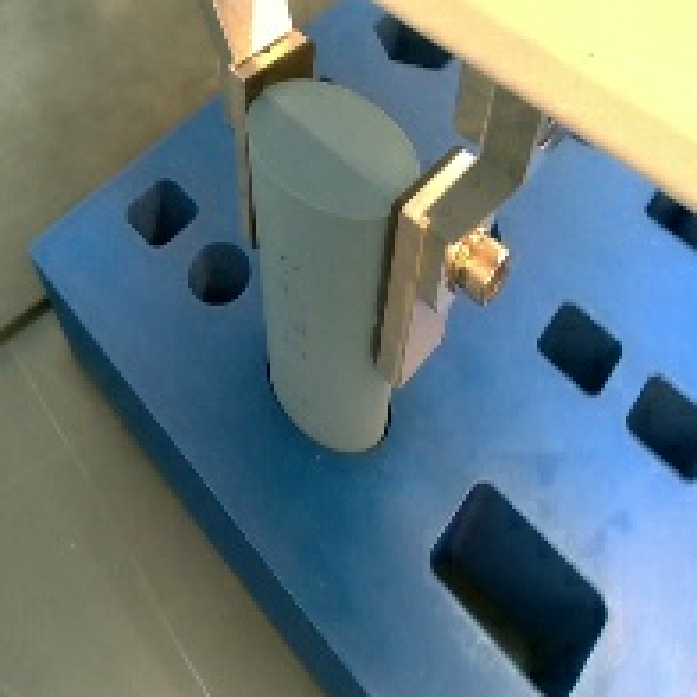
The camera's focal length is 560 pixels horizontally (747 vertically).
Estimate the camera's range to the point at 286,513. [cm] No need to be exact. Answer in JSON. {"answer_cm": 16}
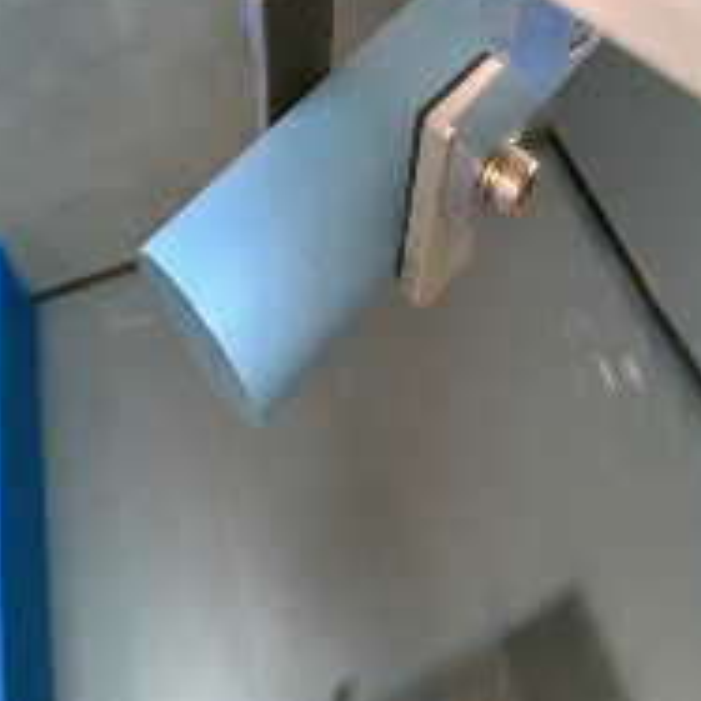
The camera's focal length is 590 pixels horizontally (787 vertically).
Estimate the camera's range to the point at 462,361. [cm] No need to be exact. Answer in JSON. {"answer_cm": 32}
